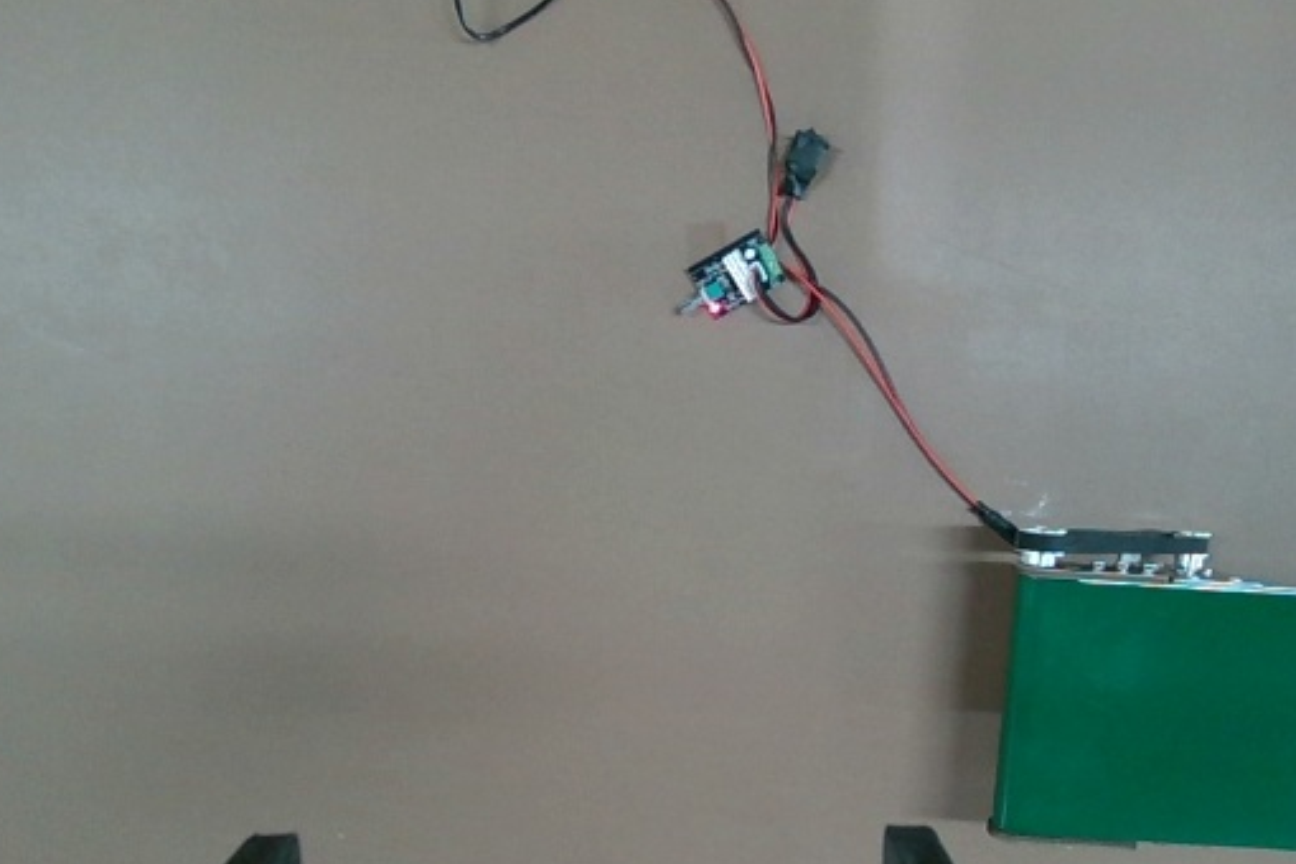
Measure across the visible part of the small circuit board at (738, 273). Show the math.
Actual size ≈ 6.4 cm
Edges: (680, 306), (773, 255)
Size in the image = sqrt((773 - 680)^2 + (306 - 255)^2) = 106 px
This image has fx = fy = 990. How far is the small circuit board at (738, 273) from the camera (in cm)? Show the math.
Depth = focal length * actual size / size in the image = 990 * 6.4 / 106 = 59.8 cm
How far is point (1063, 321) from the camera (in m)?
0.599
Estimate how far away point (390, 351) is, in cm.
60.2
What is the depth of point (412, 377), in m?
0.604
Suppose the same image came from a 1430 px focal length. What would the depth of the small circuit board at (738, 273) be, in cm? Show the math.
Depth = focal length * actual size / size in the image = 1430 * 6.4 / 106 = 86.3 cm
